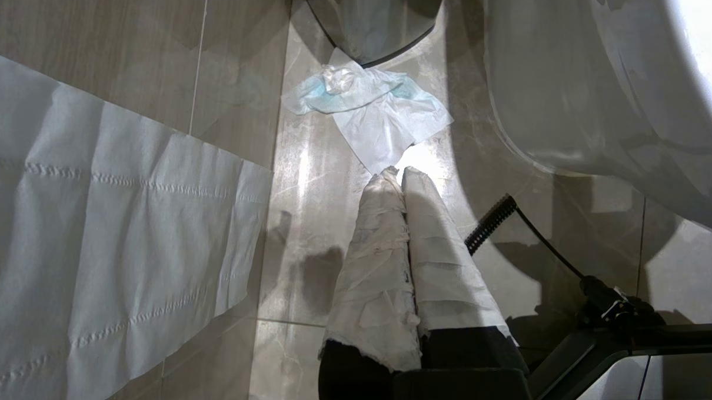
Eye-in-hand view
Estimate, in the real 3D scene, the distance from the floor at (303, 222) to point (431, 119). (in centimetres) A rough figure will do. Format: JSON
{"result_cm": 27}
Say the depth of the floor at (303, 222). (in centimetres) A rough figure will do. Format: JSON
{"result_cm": 63}
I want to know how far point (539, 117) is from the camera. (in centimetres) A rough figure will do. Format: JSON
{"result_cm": 55}
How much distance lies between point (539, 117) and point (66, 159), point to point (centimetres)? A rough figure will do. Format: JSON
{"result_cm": 57}
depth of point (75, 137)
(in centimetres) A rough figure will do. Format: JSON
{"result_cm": 12}
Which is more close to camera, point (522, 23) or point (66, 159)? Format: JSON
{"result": "point (66, 159)"}
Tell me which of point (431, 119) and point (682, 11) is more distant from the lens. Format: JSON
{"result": "point (431, 119)"}
